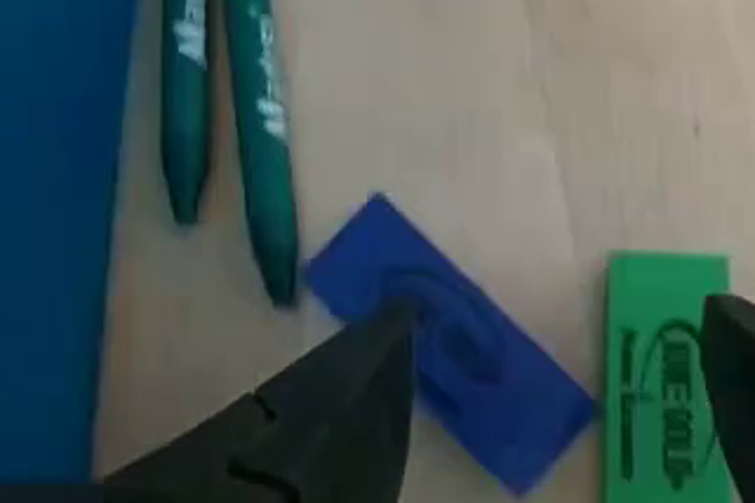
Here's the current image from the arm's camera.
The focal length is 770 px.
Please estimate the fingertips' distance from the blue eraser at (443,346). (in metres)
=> 0.017 metres
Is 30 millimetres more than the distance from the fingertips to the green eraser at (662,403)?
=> yes
